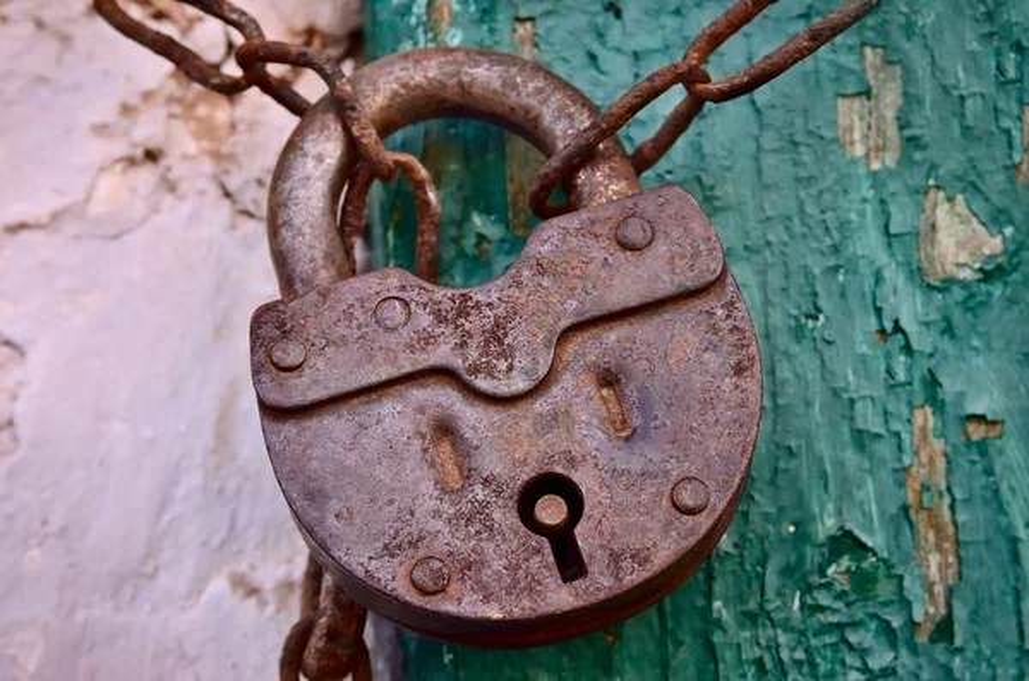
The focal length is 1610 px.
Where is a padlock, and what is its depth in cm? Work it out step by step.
Pixel: (503, 383)
Opposite edges: (385, 59), (601, 625)
Size in the image = √((601 - 385)² + (625 - 59)²) = 606 px
Physical size ≈ 11.2 cm
Depth = focal length · physical size / size in the image = 1610 · 11.2 / 606 = 29.8 cm
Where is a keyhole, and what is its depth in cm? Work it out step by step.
Pixel: (556, 520)
Opposite edges: (541, 476), (575, 580)
Size in the image = √((575 - 541)² + (580 - 476)²) = 109 px
Physical size ≈ 2.0 cm
Depth = focal length · physical size / size in the image = 1610 · 2.0 / 109 = 29.5 cm
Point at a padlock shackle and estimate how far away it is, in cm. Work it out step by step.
Pixel: (405, 107)
Opposite edges: (268, 203), (577, 90)
Size in the image = √((577 - 268)² + (203 - 90)²) = 329 px
Physical size ≈ 6.6 cm
Depth = focal length · physical size / size in the image = 1610 · 6.6 / 329 = 32.3 cm
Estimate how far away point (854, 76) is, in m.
0.35
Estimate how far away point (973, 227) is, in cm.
34.3
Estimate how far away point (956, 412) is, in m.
0.33
